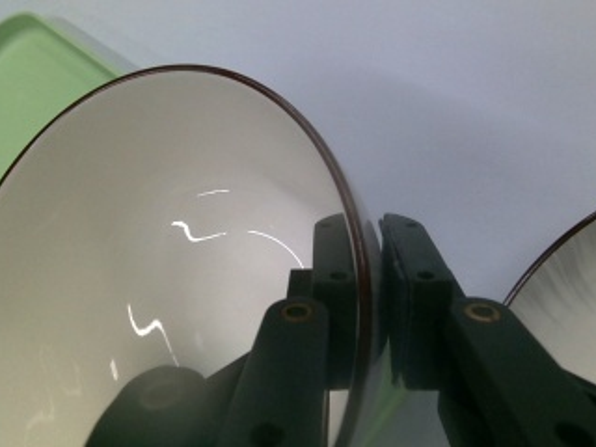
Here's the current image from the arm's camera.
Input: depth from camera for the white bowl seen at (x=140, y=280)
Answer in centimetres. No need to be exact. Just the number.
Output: 17
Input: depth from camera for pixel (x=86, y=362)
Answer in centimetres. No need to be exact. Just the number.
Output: 15
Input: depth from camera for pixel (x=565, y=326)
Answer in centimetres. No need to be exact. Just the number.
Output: 12
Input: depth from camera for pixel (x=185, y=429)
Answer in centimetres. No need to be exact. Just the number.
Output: 5
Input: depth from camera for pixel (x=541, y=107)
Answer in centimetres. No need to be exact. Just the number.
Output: 16
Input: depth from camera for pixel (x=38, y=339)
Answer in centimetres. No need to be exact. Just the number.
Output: 15
